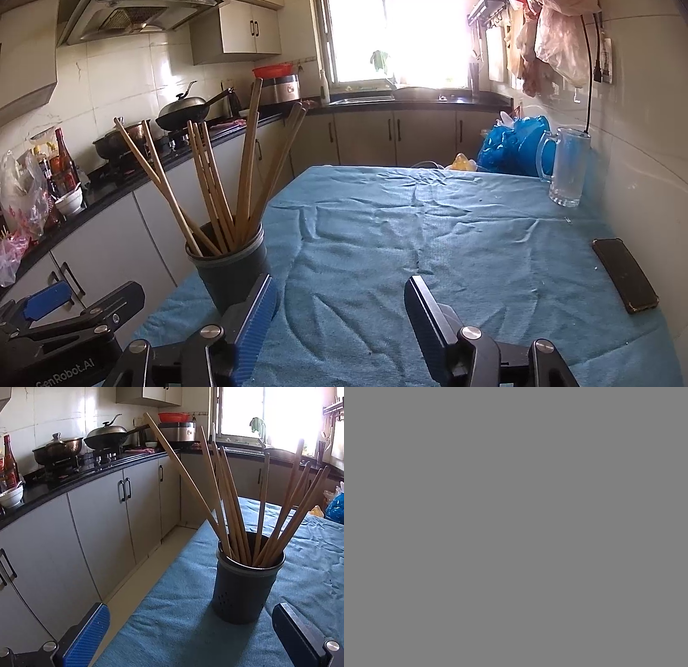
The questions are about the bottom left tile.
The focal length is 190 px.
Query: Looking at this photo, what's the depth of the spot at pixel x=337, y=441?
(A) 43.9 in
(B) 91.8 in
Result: (A) 43.9 in
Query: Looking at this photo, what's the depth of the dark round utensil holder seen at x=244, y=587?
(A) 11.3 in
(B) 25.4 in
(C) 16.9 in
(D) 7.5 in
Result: (D) 7.5 in
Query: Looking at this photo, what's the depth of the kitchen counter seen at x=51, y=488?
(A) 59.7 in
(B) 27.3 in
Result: (B) 27.3 in
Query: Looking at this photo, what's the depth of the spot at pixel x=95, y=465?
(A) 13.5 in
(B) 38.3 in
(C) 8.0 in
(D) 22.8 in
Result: (B) 38.3 in
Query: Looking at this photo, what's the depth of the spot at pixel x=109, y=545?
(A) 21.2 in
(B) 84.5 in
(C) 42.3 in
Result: (C) 42.3 in
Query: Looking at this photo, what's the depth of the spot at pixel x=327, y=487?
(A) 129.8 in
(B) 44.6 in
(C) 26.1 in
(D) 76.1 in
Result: (B) 44.6 in
